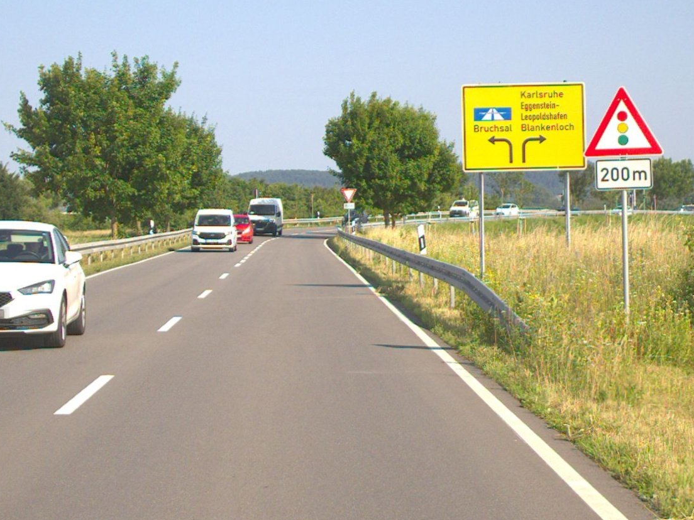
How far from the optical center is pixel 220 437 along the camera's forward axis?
14.7 m

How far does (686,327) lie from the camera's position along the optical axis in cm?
2519

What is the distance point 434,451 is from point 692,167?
935 centimetres

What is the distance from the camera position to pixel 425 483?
12.4 meters

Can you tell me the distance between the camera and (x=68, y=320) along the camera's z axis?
25.3m

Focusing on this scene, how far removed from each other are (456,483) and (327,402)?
17.3 ft

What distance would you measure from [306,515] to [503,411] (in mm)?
6002

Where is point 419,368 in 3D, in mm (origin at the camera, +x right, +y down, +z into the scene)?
(711, 1066, 21180)

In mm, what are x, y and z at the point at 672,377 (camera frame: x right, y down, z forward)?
(3070, 1099, 20304)

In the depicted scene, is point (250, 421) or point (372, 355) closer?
point (250, 421)

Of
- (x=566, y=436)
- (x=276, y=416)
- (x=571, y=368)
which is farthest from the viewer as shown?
(x=571, y=368)

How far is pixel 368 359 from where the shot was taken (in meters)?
22.7

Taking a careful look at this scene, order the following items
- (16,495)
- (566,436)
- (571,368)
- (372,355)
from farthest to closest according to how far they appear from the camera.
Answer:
(372,355) → (571,368) → (566,436) → (16,495)

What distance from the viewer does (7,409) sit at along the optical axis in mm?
16889

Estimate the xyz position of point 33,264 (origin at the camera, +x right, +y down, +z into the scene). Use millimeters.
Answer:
(-3735, 54, 25645)

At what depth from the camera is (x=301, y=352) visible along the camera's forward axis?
23.8 metres

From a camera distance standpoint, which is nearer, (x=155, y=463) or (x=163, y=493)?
(x=163, y=493)

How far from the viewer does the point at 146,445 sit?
14.2 metres

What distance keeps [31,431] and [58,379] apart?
4.83m

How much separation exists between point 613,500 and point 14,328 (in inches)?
570

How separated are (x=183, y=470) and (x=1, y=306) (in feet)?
41.5

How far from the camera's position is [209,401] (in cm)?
1757
